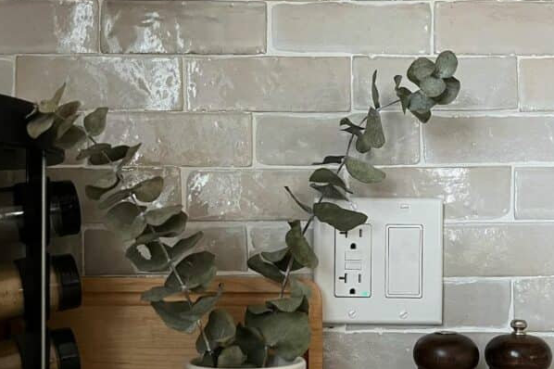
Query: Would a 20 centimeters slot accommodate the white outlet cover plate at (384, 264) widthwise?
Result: Yes.
